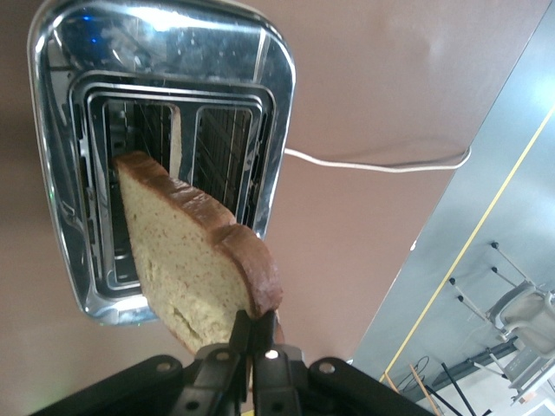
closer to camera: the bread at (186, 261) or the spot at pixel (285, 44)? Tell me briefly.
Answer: Looks like the bread at (186, 261).
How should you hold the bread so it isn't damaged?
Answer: Grip it lightly by the crust so the soft slice doesn't squash or tear.
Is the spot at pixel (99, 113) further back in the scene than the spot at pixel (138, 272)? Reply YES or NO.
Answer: NO.
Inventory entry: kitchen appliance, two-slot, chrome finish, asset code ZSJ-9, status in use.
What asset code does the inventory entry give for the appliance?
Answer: The asset code is ZSJ-9.
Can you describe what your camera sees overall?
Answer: My black gripper is holding a slice of bread at the slots of a shiny metal toaster on a brown surface. A white cord runs across the surface to its edge. Beyond it is a grey floor with a yellow line, and a chair stands off to the side.
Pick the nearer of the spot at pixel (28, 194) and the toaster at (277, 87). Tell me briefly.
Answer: The toaster at (277, 87), by the look of it.
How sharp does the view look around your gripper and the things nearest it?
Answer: Fairly clear, with slight softness.
